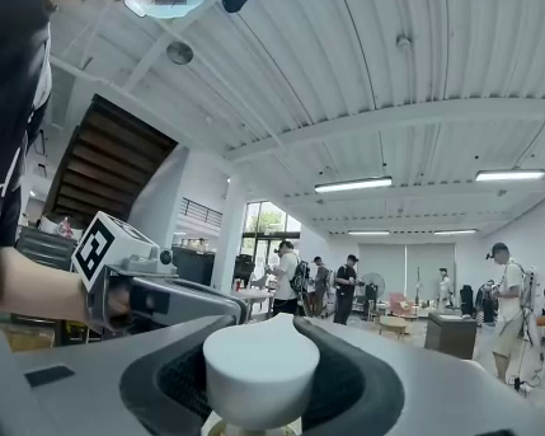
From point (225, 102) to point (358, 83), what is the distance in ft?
4.612

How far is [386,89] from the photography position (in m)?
1.518

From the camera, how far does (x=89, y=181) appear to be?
2345 millimetres

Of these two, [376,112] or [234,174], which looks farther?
[234,174]

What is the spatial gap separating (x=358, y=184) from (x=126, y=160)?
345.9 cm

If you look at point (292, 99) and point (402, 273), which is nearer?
point (292, 99)

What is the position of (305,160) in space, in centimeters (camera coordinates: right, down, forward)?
(52.2, -90.2, 295.2)

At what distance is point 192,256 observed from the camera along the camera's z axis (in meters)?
2.526

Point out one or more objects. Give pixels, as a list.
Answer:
- small bottle (259, 401)

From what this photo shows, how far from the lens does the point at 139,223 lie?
2.756m

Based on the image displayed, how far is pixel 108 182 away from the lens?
245.4cm

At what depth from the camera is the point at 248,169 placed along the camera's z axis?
317.5cm

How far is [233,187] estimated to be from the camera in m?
3.056

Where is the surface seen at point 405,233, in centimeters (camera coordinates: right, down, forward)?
(386.9, 40.8, 494.8)

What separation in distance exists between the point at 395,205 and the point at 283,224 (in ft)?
10.072

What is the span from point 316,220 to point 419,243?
3.139 m

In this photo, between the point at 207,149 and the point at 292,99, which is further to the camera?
the point at 207,149

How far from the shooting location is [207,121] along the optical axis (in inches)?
85.26
